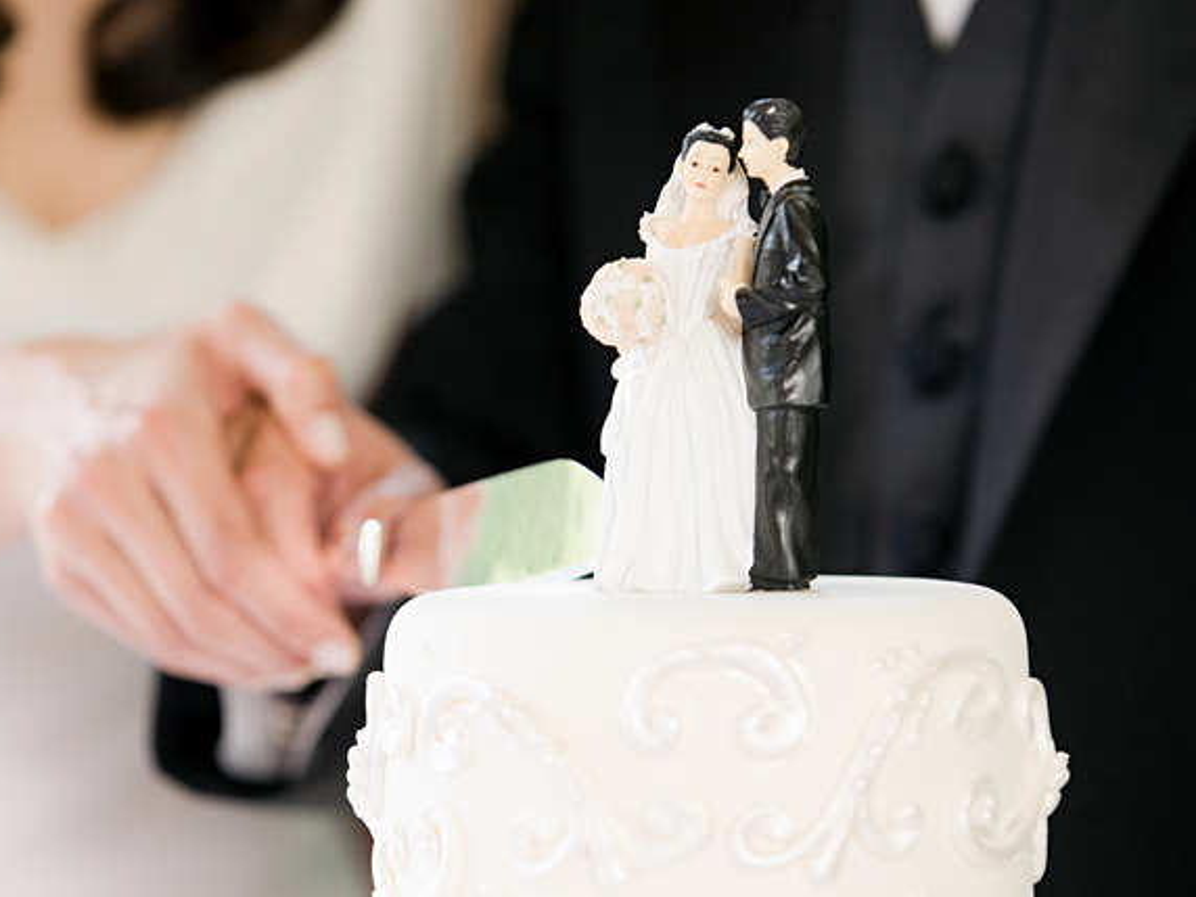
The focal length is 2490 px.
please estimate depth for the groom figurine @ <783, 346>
572 mm

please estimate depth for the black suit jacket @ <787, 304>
569 mm

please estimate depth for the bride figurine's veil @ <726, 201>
586 mm

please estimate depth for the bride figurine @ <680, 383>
583 mm

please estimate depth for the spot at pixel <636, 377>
588 mm

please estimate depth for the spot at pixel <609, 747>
537 mm

